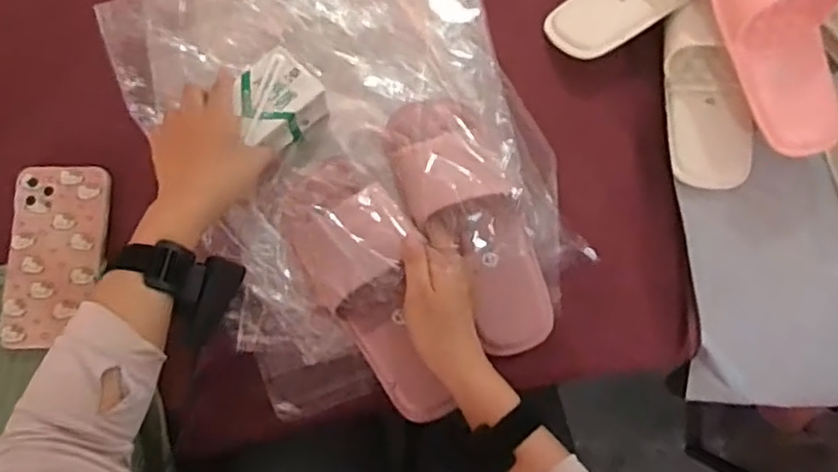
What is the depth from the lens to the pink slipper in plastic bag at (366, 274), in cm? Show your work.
Edges: (314, 168), (446, 414)
Physical size across the view ≈ 23.5 cm
Size in pixels = √((446 − 314)² + (414 − 168)²) = 279 px
Focal length ≈ 670 px
Depth = focal length × physical size / size in pixels = 670 × 23.5 / 279 = 56.4 cm
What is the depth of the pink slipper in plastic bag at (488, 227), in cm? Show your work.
Edges: (407, 103), (540, 343)
Physical size across the view ≈ 24.0 cm
Size in pixels = √((540 − 407)² + (343 − 103)²) = 274 px
Depth = focal length × physical size / size in pixels = 670 × 24.0 / 274 = 58.7 cm
